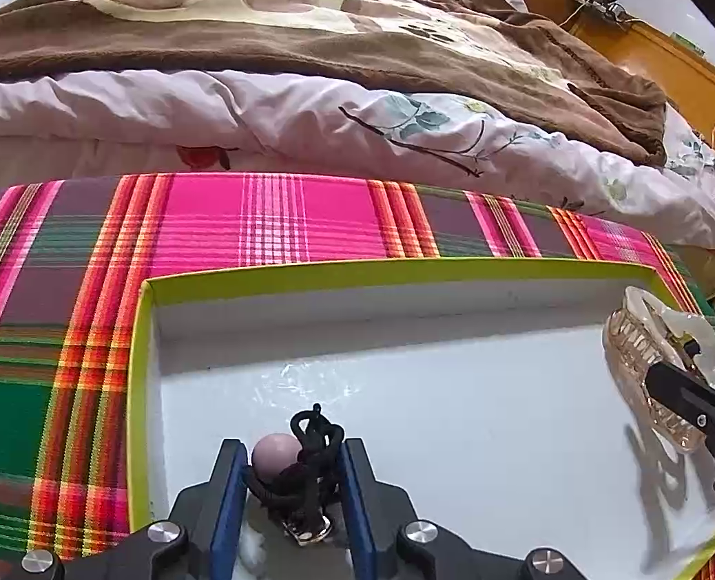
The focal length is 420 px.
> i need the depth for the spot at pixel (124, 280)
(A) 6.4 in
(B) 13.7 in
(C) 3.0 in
(A)
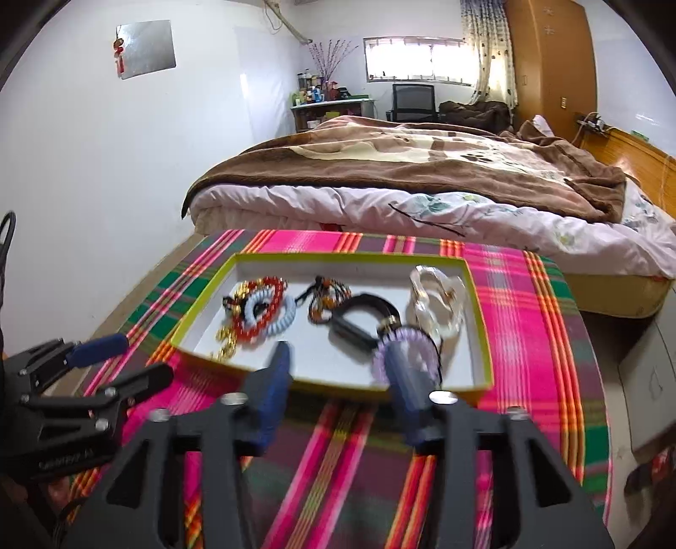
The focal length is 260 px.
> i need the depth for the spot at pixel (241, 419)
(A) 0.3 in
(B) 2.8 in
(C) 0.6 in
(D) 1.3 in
(B)
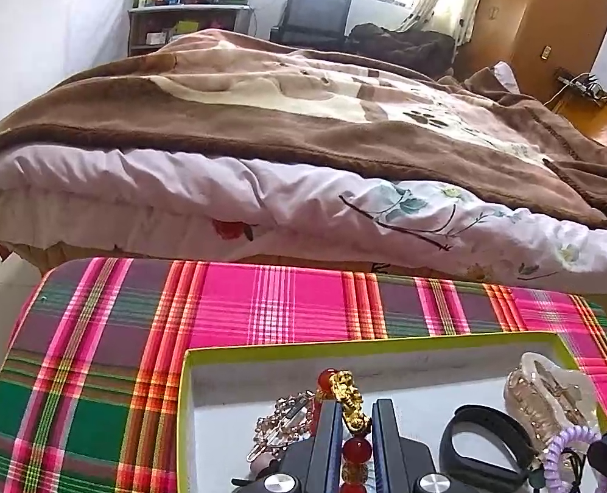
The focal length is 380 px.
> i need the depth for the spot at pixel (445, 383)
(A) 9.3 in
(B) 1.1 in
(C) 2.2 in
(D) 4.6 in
(A)
